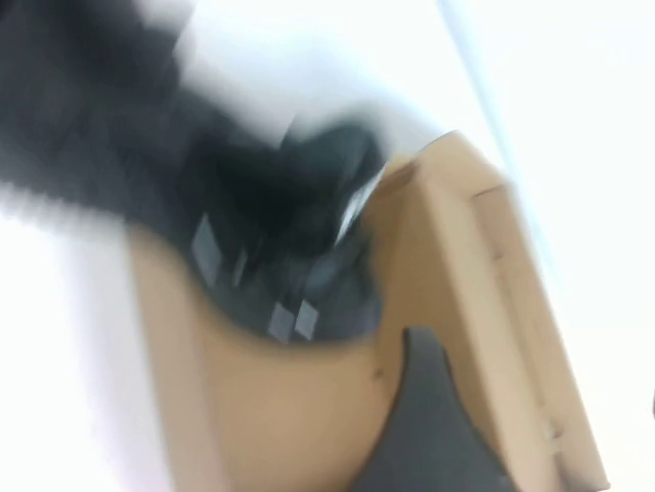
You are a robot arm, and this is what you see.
The distance from the camera to the box located at <451, 255> is 48.7cm.
Of pixel <496, 288> and pixel <396, 62>, the more remote from the camera is pixel <396, 62>.
Of pixel <70, 23> and pixel <636, 195>, the lower depth value goes to pixel <70, 23>.
Looking through the camera, pixel <543, 34> is about 66.5cm away.
The distance between the lens and pixel <334, 47> is 67.4cm.
The estimated depth of pixel <234, 360> from the camera is 49.8cm.
Going straight from the box located at <451, 255> to pixel <234, 360> covers 19.3cm.
